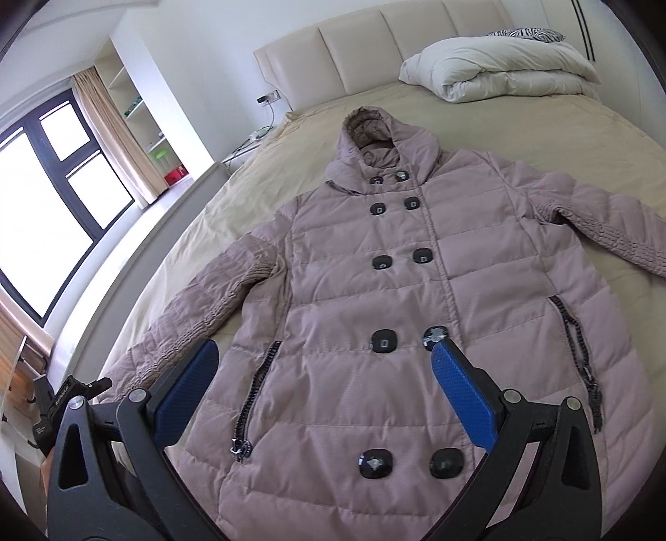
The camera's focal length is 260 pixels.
If you measured from the camera, would pixel (387, 95) or the mauve hooded puffer coat seen at (416, 300) be closer?
The mauve hooded puffer coat seen at (416, 300) sits closer.
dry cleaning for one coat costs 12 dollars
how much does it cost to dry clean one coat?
it costs 12 dollars.
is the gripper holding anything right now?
no, nothing between its jaws
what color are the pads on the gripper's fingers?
the pads are blue.
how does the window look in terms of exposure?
the window panes are blown out to nearly pure white.
